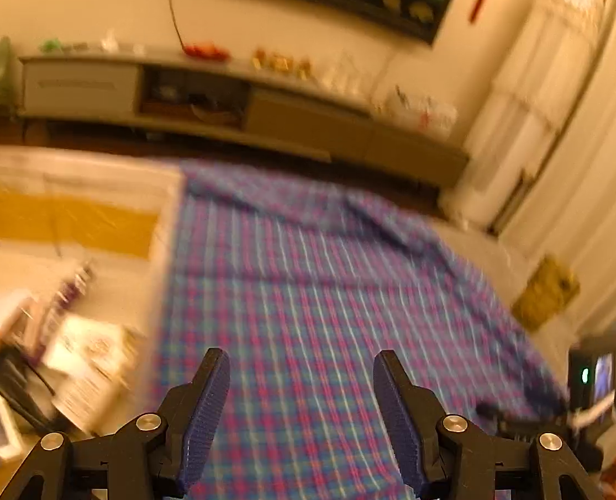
1. Which of the two, the surface at (366, 22) or the surface at (479, 320), is further from the camera?
The surface at (366, 22).
2. Determine whether the surface at (457, 146) is positioned at a distance of less than 3 ft from the camera.
No.
3. How far off is the surface at (586, 302) from whoever took this picture?
About 4.4 ft.
4. Please compute the straight-line distance between the surface at (258, 37) and the surface at (586, 302).
About 7.0 ft.
5. Quick one: the surface at (510, 109) or the surface at (552, 379), which is farther out from the camera?
The surface at (510, 109).
